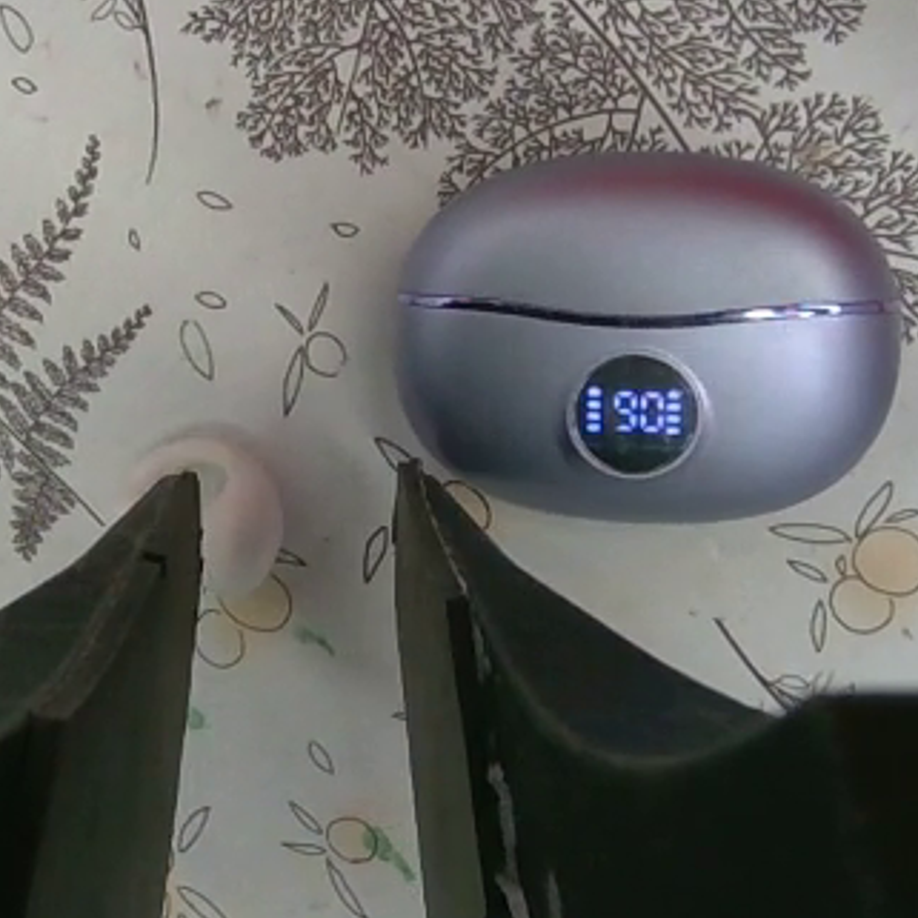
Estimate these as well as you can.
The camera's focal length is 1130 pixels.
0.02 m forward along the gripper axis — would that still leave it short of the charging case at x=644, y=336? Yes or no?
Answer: No
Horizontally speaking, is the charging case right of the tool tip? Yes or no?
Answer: Yes
